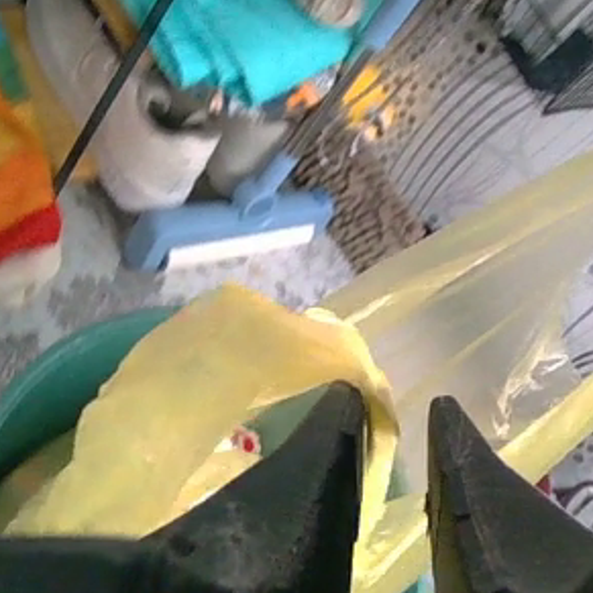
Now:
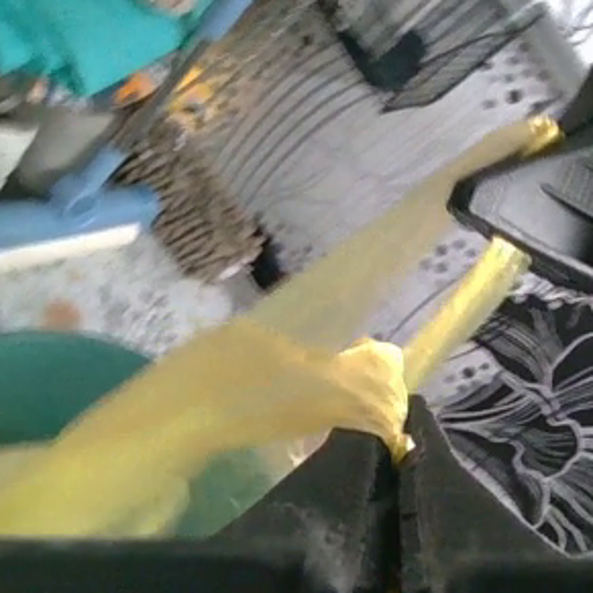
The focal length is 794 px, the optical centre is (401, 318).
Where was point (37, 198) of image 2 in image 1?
[223, 200]
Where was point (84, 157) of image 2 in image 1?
[262, 163]
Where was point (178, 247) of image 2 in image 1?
[351, 248]
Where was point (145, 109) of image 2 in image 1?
[316, 117]
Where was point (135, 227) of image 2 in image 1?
[311, 228]
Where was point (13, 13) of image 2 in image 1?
[195, 33]
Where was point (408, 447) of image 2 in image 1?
moved
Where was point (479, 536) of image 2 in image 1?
on the gripper
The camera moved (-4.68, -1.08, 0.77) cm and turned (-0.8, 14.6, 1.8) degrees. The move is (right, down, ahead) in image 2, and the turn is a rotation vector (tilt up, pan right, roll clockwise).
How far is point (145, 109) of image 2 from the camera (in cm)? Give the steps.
Same point in image 1: (316, 117)
Lens distortion: small
With the camera's turn undone = (316, 117) rotated by (0.8, -14.6, -1.8) degrees = (93, 98)
Shift in x = 93 - 145 = -52 px
Pixels from centre = 93 - 401 = -308 px
Depth = (focal length * move right - pixels from centre * move ahead) / shift = (794 * (-4.68) - (-308) * 0.77) / (-52) = (-3715.92 - (-237.16)) / (-52) = -3478.76 / (-52) = 66.9 cm
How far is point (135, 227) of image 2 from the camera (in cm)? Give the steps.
Same point in image 1: (311, 228)
Lens distortion: small
With the camera's turn undone = (311, 228) rotated by (0.8, -14.6, -1.8) degrees = (92, 217)
Shift in x = 92 - 135 = -43 px
Pixels from centre = 92 - 401 = -309 px
Depth = (focal length * move right - pixels from centre * move ahead) / shift = (794 * (-4.68) - (-309) * 0.77) / (-43) = (-3715.92 - (-237.93)) / (-43) = -3477.99 / (-43) = 80.9 cm
